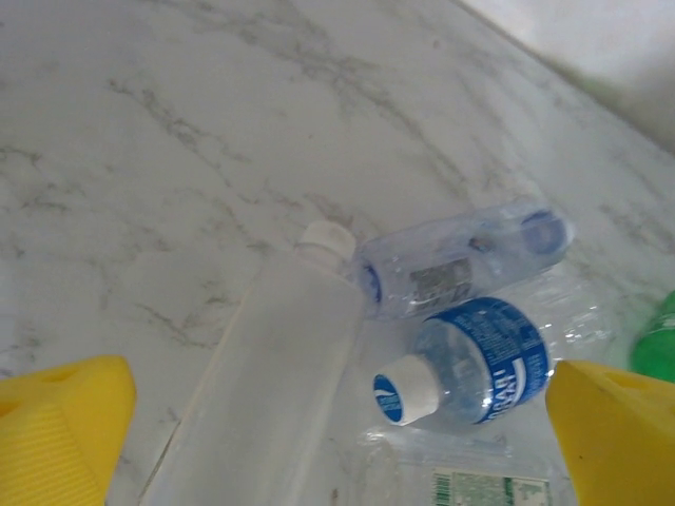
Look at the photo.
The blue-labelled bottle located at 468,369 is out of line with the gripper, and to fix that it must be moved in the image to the left.
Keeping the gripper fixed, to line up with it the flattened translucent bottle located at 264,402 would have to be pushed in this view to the right.
